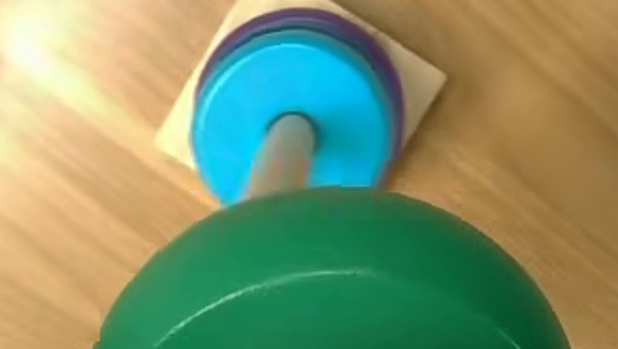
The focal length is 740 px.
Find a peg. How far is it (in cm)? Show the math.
Position in the image: (283, 153)
Edge pixels: (261, 155), (311, 163)
Span in the image = √((311 - 261)² + (163 - 155)²) = 51 px
True span ≈ 1.3 cm
Depth = focal length × true span / span in the image = 740 × 1.3 / 51 = 18.9 cm
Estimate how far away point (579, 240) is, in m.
0.315
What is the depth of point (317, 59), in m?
0.219
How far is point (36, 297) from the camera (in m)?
0.314
